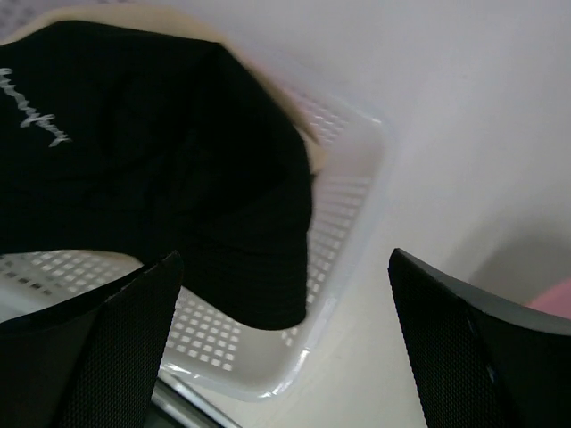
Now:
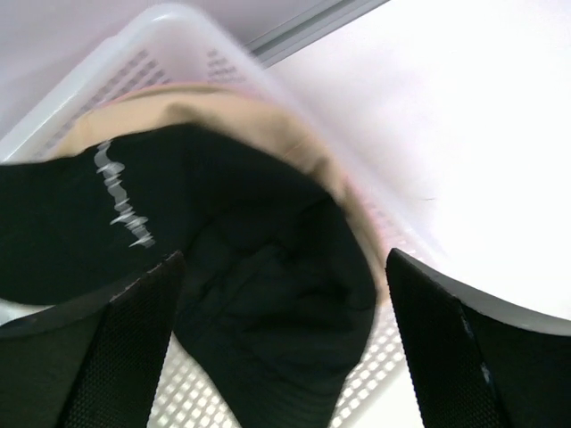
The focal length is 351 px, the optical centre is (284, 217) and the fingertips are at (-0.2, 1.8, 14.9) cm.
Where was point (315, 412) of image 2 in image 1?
[291, 271]
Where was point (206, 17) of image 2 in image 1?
out of view
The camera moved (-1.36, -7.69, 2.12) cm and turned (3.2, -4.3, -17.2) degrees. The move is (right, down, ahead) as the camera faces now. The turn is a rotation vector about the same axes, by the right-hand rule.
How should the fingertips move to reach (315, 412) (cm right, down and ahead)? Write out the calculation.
Same point in image 1: (291, 271)
Lens distortion: small
With the camera's turn undone = (291, 271) rotated by (-3.2, 4.3, 17.2) degrees = (298, 295)
Shift in y = 295 − 412 = -117 px
Pixels from centre = 295 − 217 = 78 px
Depth = (focal length × move down − pixels from centre × move ahead) ÷ shift = (351 × (-7.69) − 78 × 2.12) ÷ (-117) = (-2699.19 − 165.36) ÷ (-117) = -2864.55 ÷ (-117) = 24.5 cm
Right of the camera ≈ 2.2 cm
Down from the camera ≈ 13.8 cm
Offset = (right, down, depth) − fingertips = (2.2, 13.8, 24.5) − (-0.2, 1.8, 14.9) = (2.4, 12.0, 9.6) cm
Is that point where the fingertips would close? no
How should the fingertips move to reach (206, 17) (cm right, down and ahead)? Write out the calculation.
Same point in image 1: out of view, so can't triangulate
Depth ≈ 27.1 cm
Right of the camera ≈ -6.1 cm
Down from the camera ≈ -15.6 cm
Offset = (right, down, depth) − fingertips = (-6.1, -15.6, 27.1) − (-0.2, 1.8, 14.9) = (-5.9, -17.4, 12.2) cm
Is that point where the fingertips would close? no
